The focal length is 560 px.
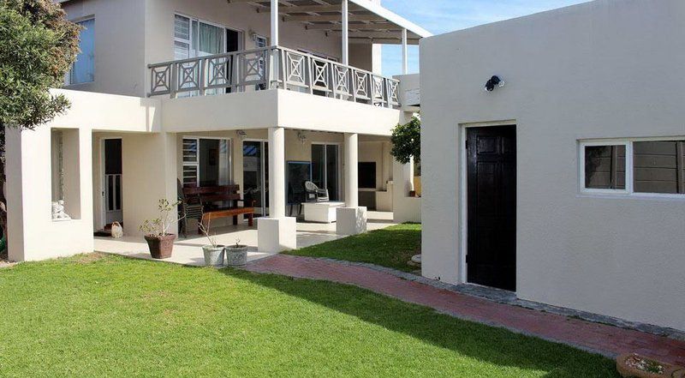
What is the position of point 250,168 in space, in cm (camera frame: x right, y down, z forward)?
(-275, -61, 1669)

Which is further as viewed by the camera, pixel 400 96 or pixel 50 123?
pixel 400 96

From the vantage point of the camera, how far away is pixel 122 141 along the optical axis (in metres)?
14.0

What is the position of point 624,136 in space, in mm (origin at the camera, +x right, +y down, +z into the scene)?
(3357, -621, 6648)

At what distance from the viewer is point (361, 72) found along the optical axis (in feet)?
48.1

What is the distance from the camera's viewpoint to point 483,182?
8258 mm

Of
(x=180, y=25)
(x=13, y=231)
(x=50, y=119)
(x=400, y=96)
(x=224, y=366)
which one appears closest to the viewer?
(x=224, y=366)

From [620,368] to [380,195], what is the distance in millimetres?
15678

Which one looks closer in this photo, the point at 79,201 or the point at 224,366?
the point at 224,366

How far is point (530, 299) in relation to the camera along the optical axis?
7605 millimetres

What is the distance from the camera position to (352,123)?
1393 centimetres

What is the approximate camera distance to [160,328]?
6.39m

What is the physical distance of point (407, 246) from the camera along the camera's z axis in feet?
39.2

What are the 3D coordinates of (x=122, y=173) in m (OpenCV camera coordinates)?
(-5.40, -0.38, 13.73)

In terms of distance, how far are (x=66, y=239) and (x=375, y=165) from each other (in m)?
12.1

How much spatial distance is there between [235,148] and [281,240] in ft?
17.1

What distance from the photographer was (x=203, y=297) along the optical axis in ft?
25.7

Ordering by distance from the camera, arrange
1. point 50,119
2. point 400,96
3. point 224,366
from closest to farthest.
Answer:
point 224,366
point 50,119
point 400,96

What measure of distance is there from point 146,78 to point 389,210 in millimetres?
10180

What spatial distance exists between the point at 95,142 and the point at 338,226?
656 cm

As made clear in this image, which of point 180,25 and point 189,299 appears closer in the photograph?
point 189,299

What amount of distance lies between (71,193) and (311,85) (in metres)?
5.49

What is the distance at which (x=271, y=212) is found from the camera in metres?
11.5
